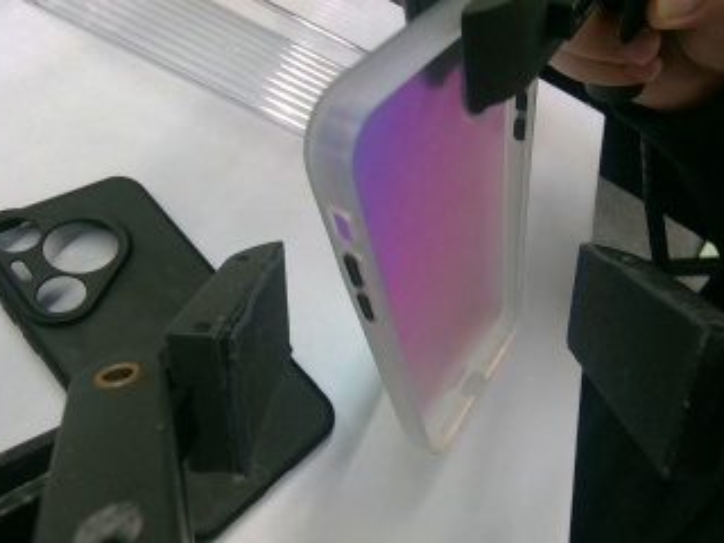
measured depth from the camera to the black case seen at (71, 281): 0.214 m
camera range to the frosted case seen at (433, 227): 0.129 m
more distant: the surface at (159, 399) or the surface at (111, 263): The surface at (111, 263)
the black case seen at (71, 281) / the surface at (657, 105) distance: 0.273 m
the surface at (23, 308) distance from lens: 0.198 m
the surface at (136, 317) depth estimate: 0.210 m
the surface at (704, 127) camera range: 0.215 m
